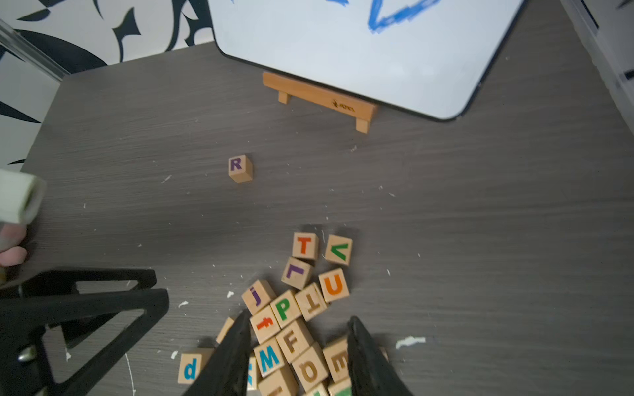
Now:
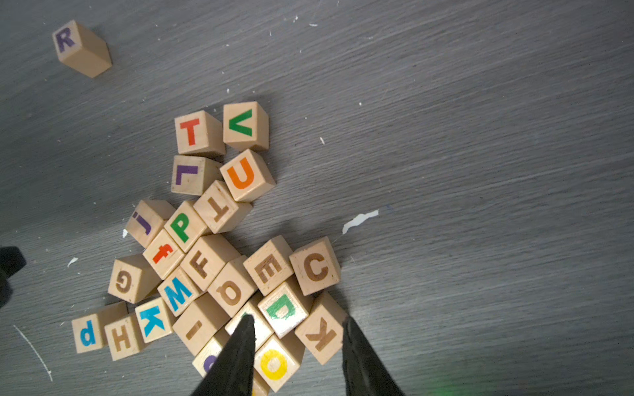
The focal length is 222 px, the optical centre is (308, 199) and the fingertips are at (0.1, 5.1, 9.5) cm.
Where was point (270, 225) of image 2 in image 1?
[339, 323]
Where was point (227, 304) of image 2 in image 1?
[305, 379]
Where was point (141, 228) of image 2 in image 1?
[253, 299]
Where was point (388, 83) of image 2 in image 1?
[440, 247]
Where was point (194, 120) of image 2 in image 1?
[308, 238]
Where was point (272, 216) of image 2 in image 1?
[343, 317]
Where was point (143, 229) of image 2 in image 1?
[255, 301]
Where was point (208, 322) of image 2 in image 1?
[287, 390]
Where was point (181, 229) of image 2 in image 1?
[282, 310]
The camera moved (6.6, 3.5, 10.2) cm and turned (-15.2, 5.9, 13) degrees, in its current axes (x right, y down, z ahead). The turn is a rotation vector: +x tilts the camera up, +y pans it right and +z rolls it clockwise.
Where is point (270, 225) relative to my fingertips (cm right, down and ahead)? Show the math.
Match in image 1: (339, 323)
Lens distortion: small
With the camera's turn undone = (339, 323) rotated by (15.2, -5.9, -13) degrees = (332, 247)
Parallax in x = 332 - 270 = 62 px
Pixels from centre = 332 - 308 = 24 px
Depth = (focal length * move right - pixels from centre * move ahead) / parallax = (222 * 6.6 - 24 * 10.2) / 62 = (1465.2 - 244.8) / 62 = 1220.4 / 62 = 19.7 cm
Right of the camera = (x - centre x) * depth / focal length = (270 - 308) * 19.7 / 222 = -3.4 cm
Down from the camera = (y - centre y) * depth / focal length = (225 - 199) * 19.7 / 222 = 2.3 cm
Offset = (right, down, depth) - fingertips = (-3.4, 2.3, 19.7) - (0.1, 5.1, 9.5) = (-3.5, -2.8, 10.2) cm
Between the fingers? no
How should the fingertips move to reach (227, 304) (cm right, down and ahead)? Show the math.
Match in image 1: (305, 379)
Lens distortion: small
With the camera's turn undone = (305, 379) rotated by (15.2, -5.9, -13) degrees = (313, 296)
Parallax in x = 313 - 227 = 86 px
Pixels from centre = 313 - 308 = 5 px
Depth = (focal length * move right - pixels from centre * move ahead) / parallax = (222 * 6.6 - 5 * 10.2) / 86 = (1465.2 - 51) / 86 = 1414.2 / 86 = 16.4 cm
Right of the camera ≈ -6.0 cm
Down from the camera ≈ 7.3 cm
Offset = (right, down, depth) - fingertips = (-6.0, 7.3, 16.4) - (0.1, 5.1, 9.5) = (-6.1, 2.2, 6.9) cm
Between the fingers? no
